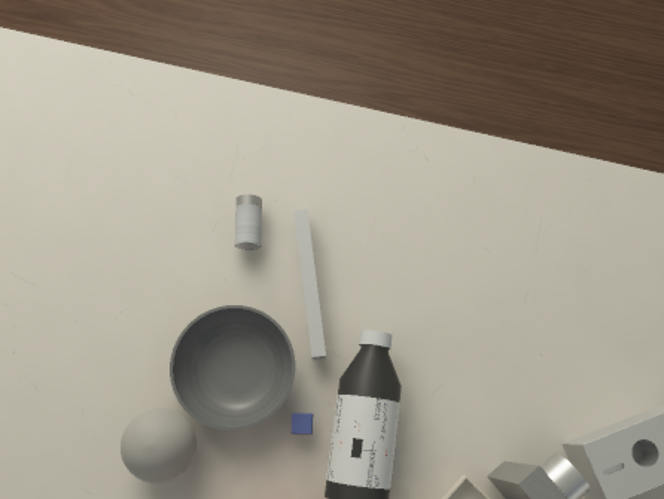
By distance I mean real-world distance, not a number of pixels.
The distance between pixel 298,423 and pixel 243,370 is 8 cm.
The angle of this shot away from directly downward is 16 deg.
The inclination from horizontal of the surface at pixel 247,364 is 0 deg.
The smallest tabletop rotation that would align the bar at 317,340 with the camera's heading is 7 deg.
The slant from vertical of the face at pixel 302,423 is 89 deg.
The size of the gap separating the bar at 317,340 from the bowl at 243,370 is 2 cm.
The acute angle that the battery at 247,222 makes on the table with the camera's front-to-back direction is 0 deg.
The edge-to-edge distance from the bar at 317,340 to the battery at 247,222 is 3 cm.
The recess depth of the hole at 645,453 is 3 cm.
